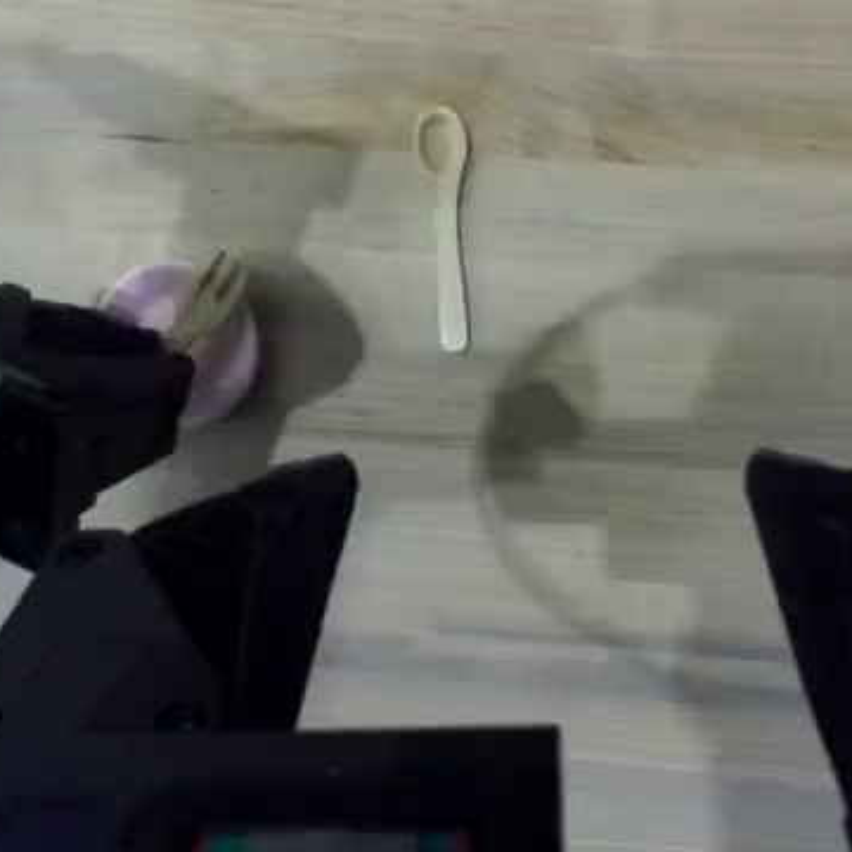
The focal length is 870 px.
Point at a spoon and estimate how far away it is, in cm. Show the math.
Position in the image: (448, 223)
Opposite edges: (441, 105), (441, 346)
Span in pixels = 346 - 105 = 241 px
True span ~ 10.9 cm
Distance = focal length * true span / span in pixels = 870 * 10.9 / 241 = 39.3 cm
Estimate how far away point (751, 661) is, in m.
0.41
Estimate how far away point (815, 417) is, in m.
0.40
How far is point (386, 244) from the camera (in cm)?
40.2
